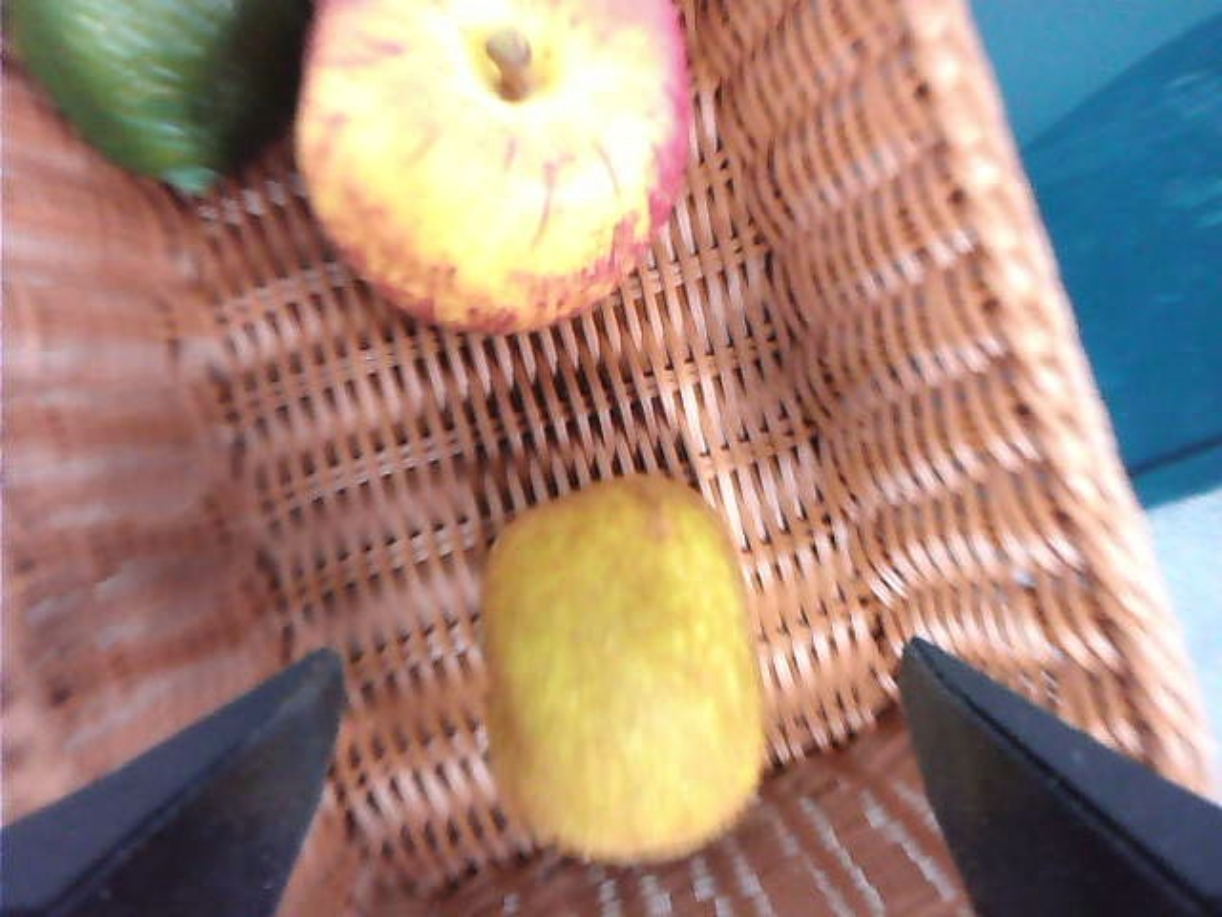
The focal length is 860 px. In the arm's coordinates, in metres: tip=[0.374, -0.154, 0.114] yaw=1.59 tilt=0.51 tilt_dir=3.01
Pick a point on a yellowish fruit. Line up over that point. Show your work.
Yellowish fruit: pixel (613, 648)
Where the gripper would land: (619, 654)
Gap right in the image ~ -0.001 m
Gap up in the image ~ 0.001 m
Image right, in the arm's axes = (cos(yaw), sin(yaw)) = (cos(1.59), sin(1.59)) = (-0.019, 1.000)
Image up, in the arm's axes = (-sin(yaw), cos(yaw)) = (-1.000, -0.019)
Move = gap right * image right + gap up * image up = -0.001 * (-0.019, 1.000) + 0.001 * (-1.000, -0.019) = (-0.001, -0.001) m
Target = tip + move = (0.374, -0.154) + (-0.001, -0.001) = (0.373, -0.155) m
Length of the move = sqrt((-0.001)**2 + (-0.001)**2) = 0.001 m
Lined up before moving (within 0.02 m)? 0.001 < 0.02, so yes
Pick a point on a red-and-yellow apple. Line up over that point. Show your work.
Red-and-yellow apple: pixel (491, 151)
Where the gripper would land: (619, 654)
Gap right in the image ~ -0.021 m
Gap up in the image ~ 0.079 m
Image right, in the arm's axes = (cos(yaw), sin(yaw)) = (cos(1.59), sin(1.59)) = (-0.019, 1.000)
Image up, in the arm's axes = (-sin(yaw), cos(yaw)) = (-1.000, -0.019)
Move = gap right * image right + gap up * image up = -0.021 * (-0.019, 1.000) + 0.079 * (-1.000, -0.019) = (-0.079, -0.023) m
Target = tip + move = (0.374, -0.154) + (-0.079, -0.023) = (0.295, -0.177) m
Length of the move = sqrt((-0.079)**2 + (-0.023)**2) = 0.082 m
Lined up before moving (within 0.02 m)? 0.082 >= 0.02, so no
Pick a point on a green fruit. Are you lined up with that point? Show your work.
Green fruit: pixel (146, 79)
Where the gripper would land: (619, 654)
Gap right in the image ~ -0.085 m
Gap up in the image ~ 0.103 m
Image right, in the arm's axes = (cos(yaw), sin(yaw)) = (cos(1.59), sin(1.59)) = (-0.019, 1.000)
Image up, in the arm's axes = (-sin(yaw), cos(yaw)) = (-1.000, -0.019)
Move = gap right * image right + gap up * image up = -0.085 * (-0.019, 1.000) + 0.103 * (-1.000, -0.019) = (-0.101, -0.087) m
Target = tip + move = (0.374, -0.154) + (-0.101, -0.087) = (0.273, -0.241) m
Length of the move = sqrt((-0.101)**2 + (-0.087)**2) = 0.133 m
Lined up (within 0.02 m)? 0.133 >= 0.02, so no
